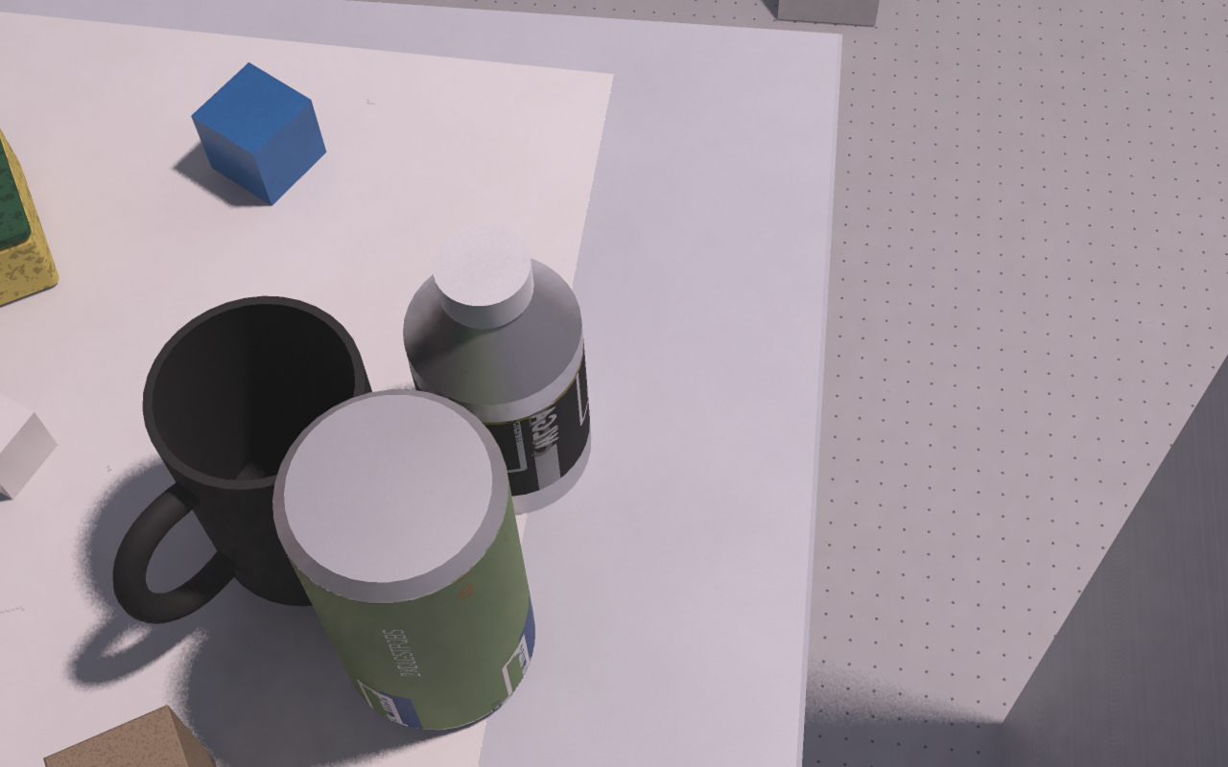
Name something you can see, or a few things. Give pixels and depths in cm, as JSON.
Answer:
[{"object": "bottle", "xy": [506, 357], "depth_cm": 49.3}, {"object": "mug", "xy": [233, 429], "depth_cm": 55.7}]

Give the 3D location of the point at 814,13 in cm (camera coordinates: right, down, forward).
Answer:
(23.7, -43.6, 187.3)

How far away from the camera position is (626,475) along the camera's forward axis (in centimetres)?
57.8

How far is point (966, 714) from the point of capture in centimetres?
146.9

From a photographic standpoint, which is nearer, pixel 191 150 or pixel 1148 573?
pixel 191 150

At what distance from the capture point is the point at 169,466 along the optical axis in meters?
0.482

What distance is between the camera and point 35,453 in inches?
22.77

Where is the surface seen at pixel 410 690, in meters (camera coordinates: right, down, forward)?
(-0.063, 0.095, 0.493)

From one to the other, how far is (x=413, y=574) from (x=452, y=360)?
0.090m

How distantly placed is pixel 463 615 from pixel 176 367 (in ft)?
0.428

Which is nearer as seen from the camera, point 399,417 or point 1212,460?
point 399,417

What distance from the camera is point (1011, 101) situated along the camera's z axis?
1.823 meters

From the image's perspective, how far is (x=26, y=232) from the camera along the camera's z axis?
1.944ft

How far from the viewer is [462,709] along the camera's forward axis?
516 mm

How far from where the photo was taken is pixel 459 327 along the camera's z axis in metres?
0.490

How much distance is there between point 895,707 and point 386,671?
1.069 metres

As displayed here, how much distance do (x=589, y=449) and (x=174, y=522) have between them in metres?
0.157

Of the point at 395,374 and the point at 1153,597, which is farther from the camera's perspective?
the point at 1153,597
